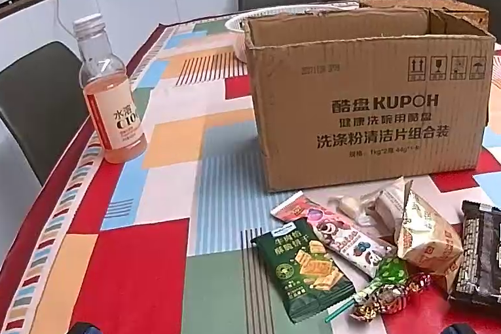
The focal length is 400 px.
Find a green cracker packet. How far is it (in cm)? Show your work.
Pixel: (310, 281)
Opposite edges: (275, 280), (329, 254)
Size in pixels = √((329 − 275)² + (280 − 254)²) = 60 px
Real size ≈ 4.8 cm
Distance = focal length × real size / size in pixels = 400 × 4.8 / 60 = 32.0 cm
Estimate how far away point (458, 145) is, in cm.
37.8
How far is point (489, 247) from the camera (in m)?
0.295
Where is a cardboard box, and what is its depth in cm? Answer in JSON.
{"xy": [365, 92], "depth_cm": 33.9}
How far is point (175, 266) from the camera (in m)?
0.345
